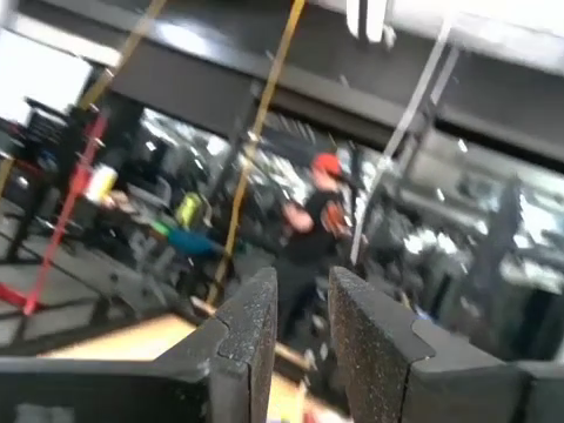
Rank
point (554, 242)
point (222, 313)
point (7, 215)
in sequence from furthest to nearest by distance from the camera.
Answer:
1. point (7, 215)
2. point (554, 242)
3. point (222, 313)

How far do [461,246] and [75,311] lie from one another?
9.809 feet

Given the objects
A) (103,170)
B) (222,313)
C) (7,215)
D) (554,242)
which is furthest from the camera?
(7,215)

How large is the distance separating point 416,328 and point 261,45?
12.450ft

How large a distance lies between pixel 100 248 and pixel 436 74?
3.521 meters

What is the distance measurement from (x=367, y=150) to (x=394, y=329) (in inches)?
133.70

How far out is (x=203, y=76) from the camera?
3644mm

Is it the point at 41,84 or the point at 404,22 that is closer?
the point at 404,22

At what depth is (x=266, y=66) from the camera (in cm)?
349.4

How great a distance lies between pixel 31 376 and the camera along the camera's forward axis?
0.112 ft

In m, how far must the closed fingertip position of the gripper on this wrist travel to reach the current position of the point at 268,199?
3.402

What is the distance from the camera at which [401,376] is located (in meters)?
0.061

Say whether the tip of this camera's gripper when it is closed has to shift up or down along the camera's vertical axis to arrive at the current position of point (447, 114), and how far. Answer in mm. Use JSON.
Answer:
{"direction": "up", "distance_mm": 786}

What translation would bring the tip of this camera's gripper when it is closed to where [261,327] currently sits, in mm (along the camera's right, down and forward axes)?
(-9, 1, -41)

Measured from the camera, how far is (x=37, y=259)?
312.1 centimetres

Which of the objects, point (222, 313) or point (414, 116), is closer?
point (222, 313)

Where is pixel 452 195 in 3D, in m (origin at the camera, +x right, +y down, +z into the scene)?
(1.396, -0.129, 3.171)

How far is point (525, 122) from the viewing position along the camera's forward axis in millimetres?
2942

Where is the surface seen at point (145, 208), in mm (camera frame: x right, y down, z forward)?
(-886, -19, 2422)

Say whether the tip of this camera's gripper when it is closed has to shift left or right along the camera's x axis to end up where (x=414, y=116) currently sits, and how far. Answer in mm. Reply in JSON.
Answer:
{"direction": "right", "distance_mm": 1059}

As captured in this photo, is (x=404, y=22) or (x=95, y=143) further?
(x=404, y=22)

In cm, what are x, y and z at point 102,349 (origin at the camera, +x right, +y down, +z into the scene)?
(-27.2, 21.0, 56.1)

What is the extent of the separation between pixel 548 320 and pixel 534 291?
22.8 centimetres

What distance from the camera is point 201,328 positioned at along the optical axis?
6.9 centimetres

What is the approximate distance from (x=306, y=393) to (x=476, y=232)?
2846 millimetres

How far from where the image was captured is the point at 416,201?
321.2cm

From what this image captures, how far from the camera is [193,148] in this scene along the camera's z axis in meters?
3.659
